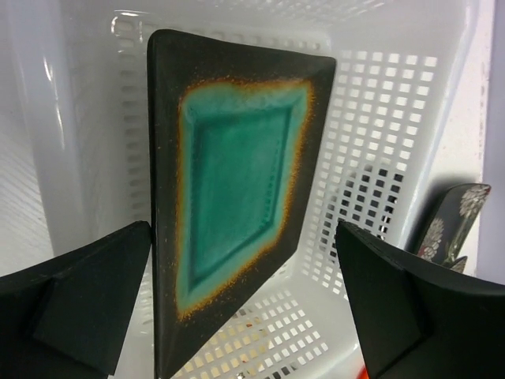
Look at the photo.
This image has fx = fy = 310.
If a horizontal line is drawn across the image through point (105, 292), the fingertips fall above it.
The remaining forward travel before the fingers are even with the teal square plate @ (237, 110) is 6.8 centimetres.
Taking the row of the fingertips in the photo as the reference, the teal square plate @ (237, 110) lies above it.
